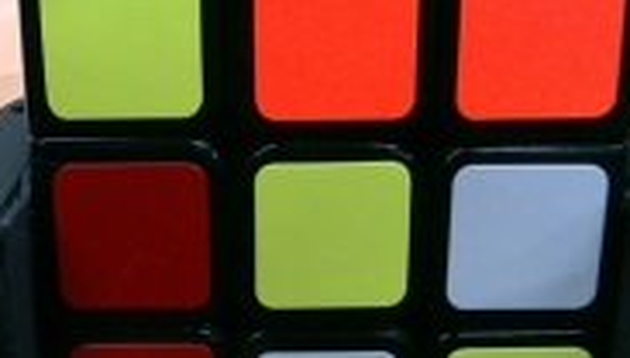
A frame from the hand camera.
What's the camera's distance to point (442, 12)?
74 millimetres.

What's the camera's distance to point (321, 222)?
79 millimetres.

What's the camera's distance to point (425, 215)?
79 millimetres.

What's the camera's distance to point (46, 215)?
77 millimetres.

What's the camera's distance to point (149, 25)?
72 millimetres.

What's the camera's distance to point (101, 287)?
80 millimetres.

